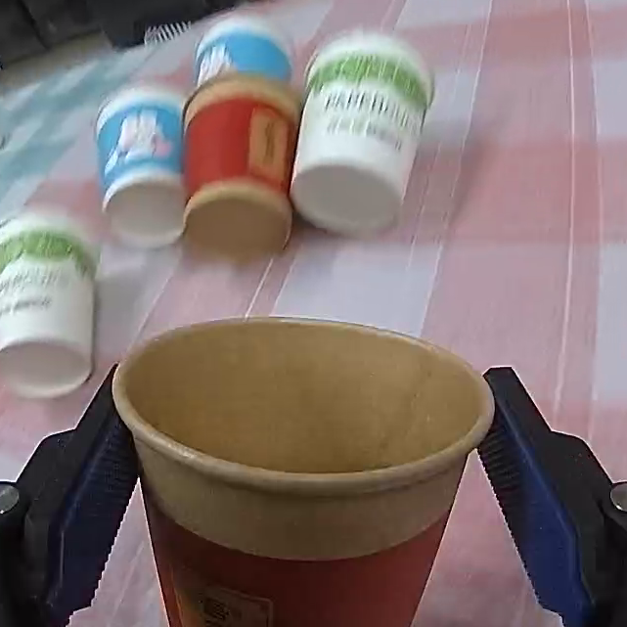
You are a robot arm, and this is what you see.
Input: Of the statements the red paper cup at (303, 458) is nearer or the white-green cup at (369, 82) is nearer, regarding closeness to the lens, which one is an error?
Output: the white-green cup is nearer
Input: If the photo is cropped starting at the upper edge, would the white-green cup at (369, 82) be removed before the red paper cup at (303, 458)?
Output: yes
